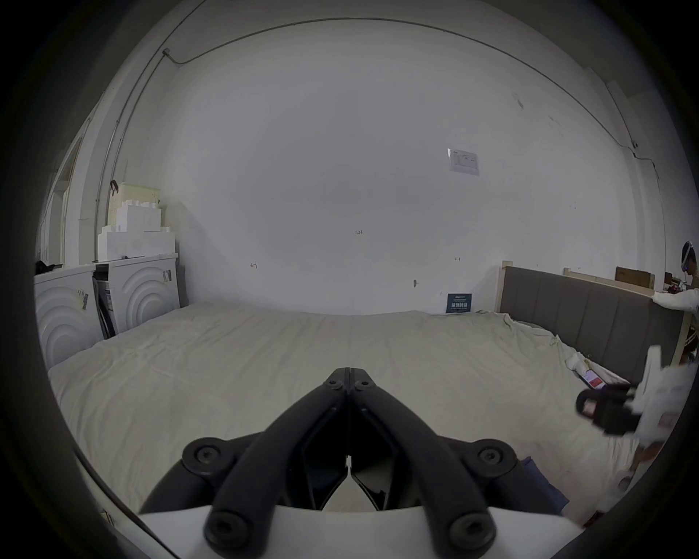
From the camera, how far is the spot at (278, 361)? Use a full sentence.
The estimated depth of the spot at (278, 361) from the camera is 59.3 centimeters.

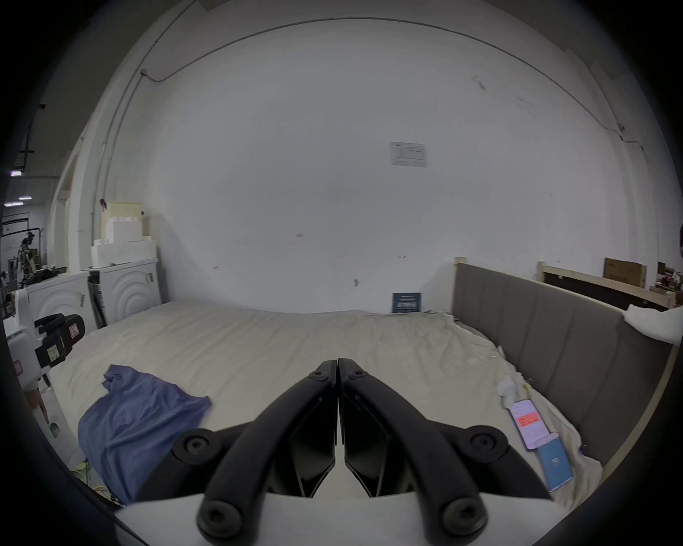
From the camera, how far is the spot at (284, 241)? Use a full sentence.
The estimated depth of the spot at (284, 241) from the camera is 118.2 centimeters.

